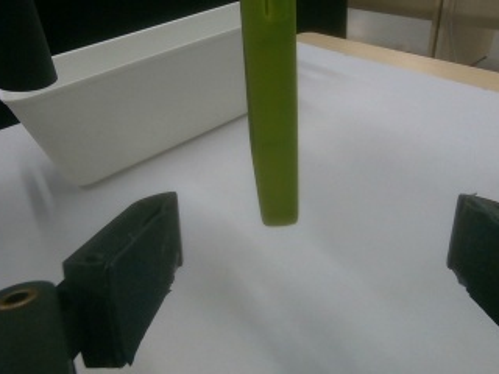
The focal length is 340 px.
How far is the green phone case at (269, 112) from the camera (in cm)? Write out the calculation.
Real size ≈ 1.5 cm
Opposite edges: (248, 113), (297, 112)
Apparent size = √((297 - 248)² + (113 - 112)²) = 49 px
Depth = focal length × real size / apparent size = 340 × 1.5 / 49 = 10.4 cm
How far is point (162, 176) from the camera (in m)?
0.314
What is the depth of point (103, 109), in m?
0.284
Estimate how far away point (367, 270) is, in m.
0.215
